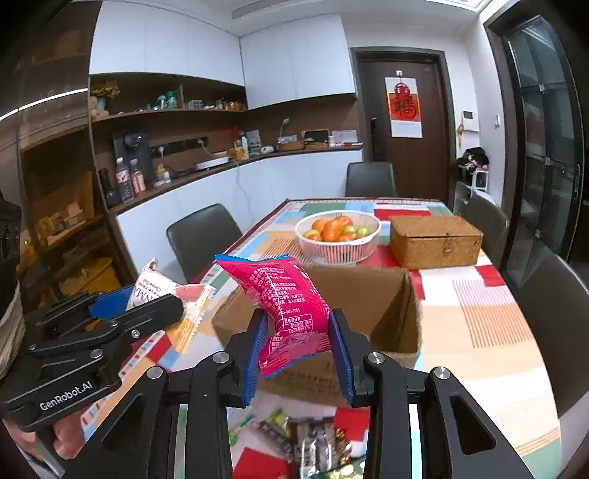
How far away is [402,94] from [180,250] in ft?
7.919

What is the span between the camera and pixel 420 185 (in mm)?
2140

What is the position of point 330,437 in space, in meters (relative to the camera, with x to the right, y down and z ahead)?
(0.042, 0.233, 0.217)

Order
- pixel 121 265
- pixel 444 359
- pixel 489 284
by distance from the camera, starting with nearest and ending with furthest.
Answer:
pixel 444 359
pixel 489 284
pixel 121 265

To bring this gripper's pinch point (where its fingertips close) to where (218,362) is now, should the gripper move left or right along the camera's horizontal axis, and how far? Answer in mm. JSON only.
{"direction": "left", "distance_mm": 29}

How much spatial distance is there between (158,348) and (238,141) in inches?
70.68

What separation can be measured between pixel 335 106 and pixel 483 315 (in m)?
2.170

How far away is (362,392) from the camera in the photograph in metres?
0.063

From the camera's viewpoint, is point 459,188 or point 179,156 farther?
point 459,188

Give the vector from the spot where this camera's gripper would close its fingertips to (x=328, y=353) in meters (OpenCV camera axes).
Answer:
(0.027, 0.055, 0.065)

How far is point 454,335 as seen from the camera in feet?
1.083

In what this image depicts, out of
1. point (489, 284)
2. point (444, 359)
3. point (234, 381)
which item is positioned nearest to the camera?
point (234, 381)

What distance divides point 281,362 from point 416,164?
2534 mm

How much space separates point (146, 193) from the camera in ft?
3.062

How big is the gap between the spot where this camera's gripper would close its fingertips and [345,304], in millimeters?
233

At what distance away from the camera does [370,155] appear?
6.808 ft

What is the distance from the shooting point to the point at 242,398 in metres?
0.061

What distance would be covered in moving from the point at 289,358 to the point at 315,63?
217.6 cm

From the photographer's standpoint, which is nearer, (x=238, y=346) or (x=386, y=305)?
(x=238, y=346)

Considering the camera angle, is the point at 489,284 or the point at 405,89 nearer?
the point at 489,284

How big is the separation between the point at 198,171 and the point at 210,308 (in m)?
1.226

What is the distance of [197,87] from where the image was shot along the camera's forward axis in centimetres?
136.3

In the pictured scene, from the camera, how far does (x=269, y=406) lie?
11.04 inches

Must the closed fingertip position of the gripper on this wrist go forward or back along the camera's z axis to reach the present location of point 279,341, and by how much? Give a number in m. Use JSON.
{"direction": "back", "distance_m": 0.034}

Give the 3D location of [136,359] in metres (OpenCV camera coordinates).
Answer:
(-0.349, 0.227, 0.359)

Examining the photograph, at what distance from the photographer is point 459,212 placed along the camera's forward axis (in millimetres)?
1845

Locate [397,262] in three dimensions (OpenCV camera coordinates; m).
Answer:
(0.271, 0.023, 0.577)
